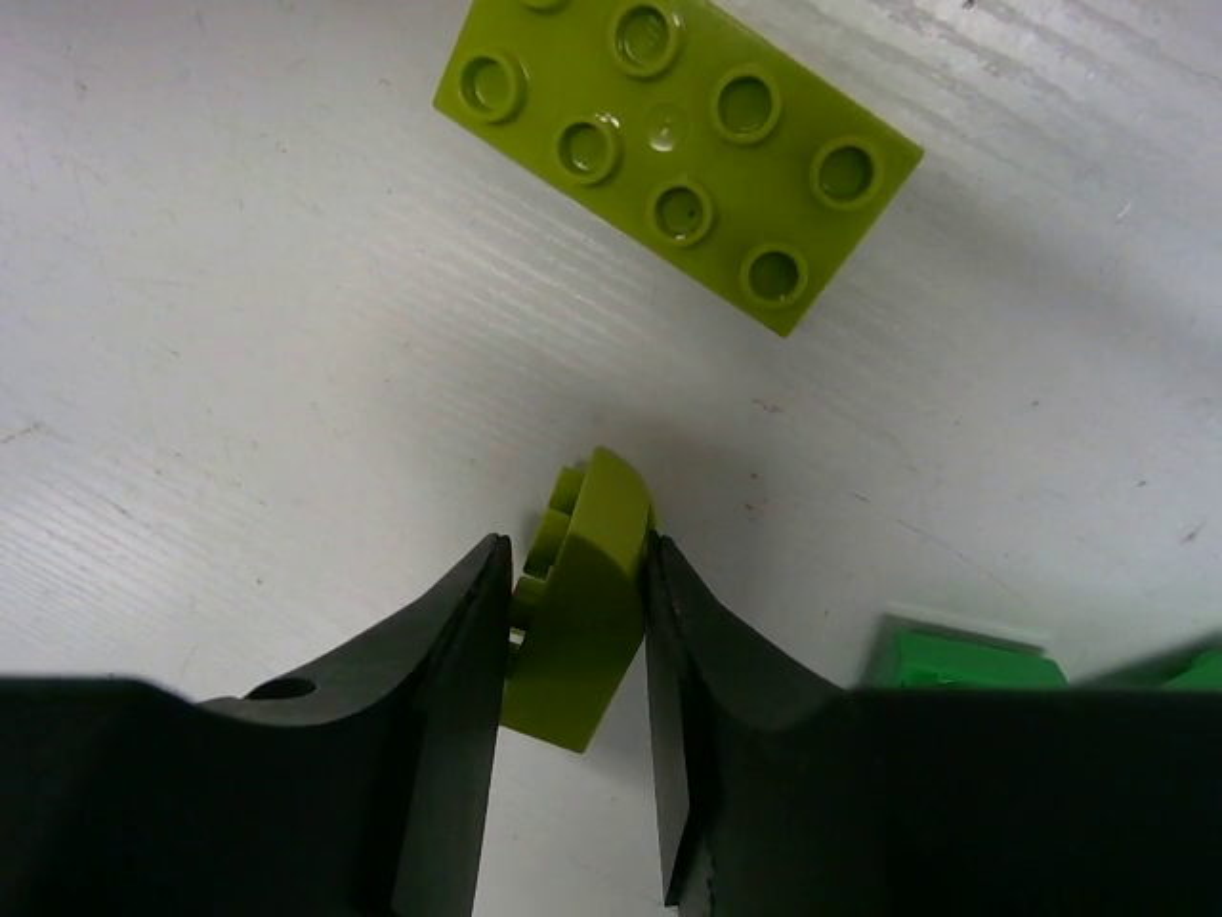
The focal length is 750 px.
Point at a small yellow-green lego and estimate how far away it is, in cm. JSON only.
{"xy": [583, 623], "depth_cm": 12.9}
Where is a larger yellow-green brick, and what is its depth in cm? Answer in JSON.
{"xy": [676, 144], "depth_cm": 10.2}
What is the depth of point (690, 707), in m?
0.068
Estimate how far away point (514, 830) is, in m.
0.205
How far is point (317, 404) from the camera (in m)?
0.158
